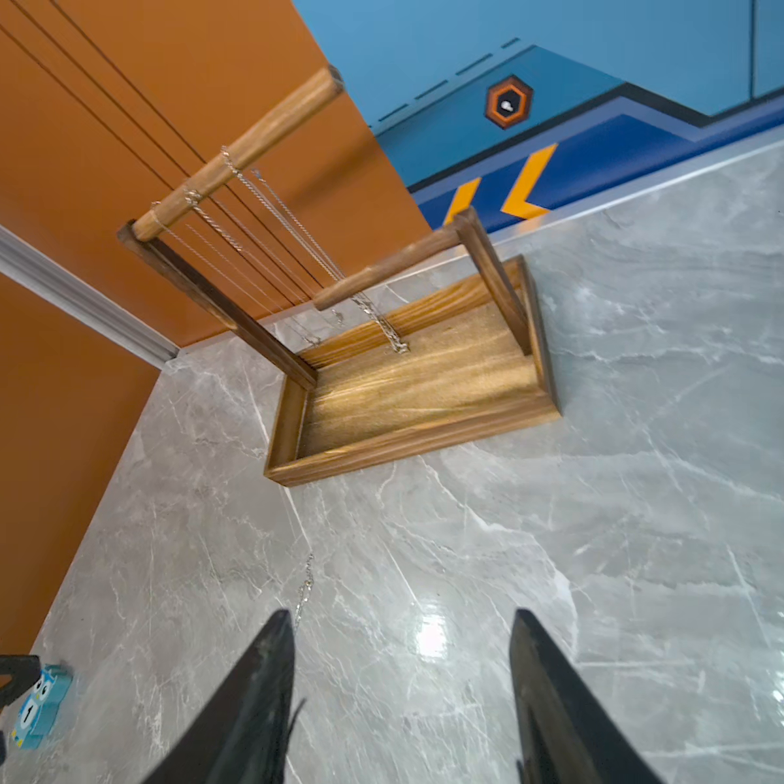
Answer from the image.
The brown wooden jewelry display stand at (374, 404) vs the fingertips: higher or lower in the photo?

Higher

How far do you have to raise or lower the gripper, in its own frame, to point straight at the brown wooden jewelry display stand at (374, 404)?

Down by 146 millimeters

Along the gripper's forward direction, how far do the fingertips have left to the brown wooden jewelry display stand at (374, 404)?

358 millimeters

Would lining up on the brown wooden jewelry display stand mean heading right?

No

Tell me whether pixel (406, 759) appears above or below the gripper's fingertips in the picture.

Below

